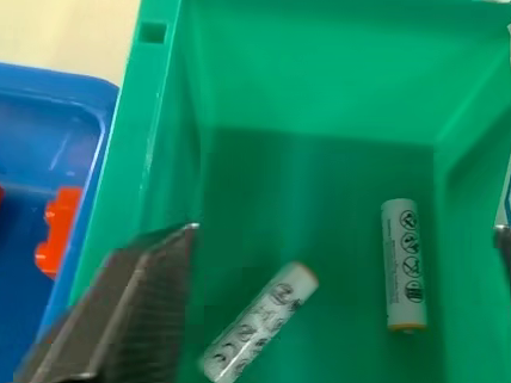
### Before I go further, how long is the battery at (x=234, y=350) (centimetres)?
5.5 centimetres.

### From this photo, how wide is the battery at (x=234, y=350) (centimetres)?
1.4 centimetres.

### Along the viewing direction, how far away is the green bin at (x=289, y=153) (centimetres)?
21.2 centimetres.

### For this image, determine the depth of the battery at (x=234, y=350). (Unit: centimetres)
17.0 centimetres.

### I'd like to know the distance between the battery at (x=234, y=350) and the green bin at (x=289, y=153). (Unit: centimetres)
9.0 centimetres.

